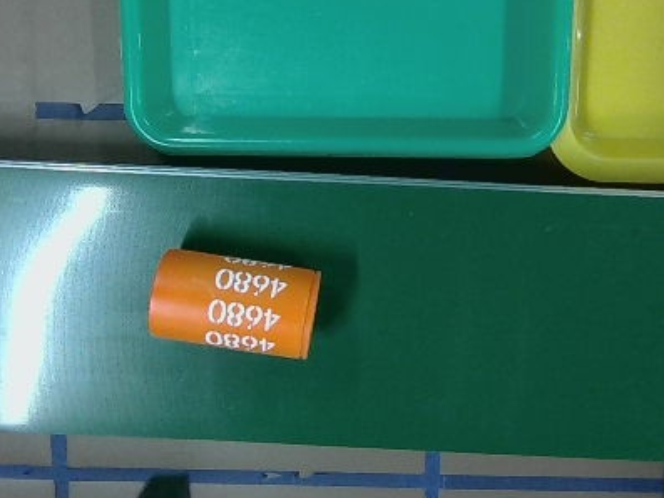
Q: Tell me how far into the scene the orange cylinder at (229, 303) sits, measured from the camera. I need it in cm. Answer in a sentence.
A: The orange cylinder at (229, 303) appears at a camera distance of 38.8 centimeters.
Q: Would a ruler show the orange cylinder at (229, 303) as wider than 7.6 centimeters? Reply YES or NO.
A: NO.
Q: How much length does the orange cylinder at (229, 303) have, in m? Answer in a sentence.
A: Measured along its longest side, the orange cylinder at (229, 303) is about 0.081 meters.
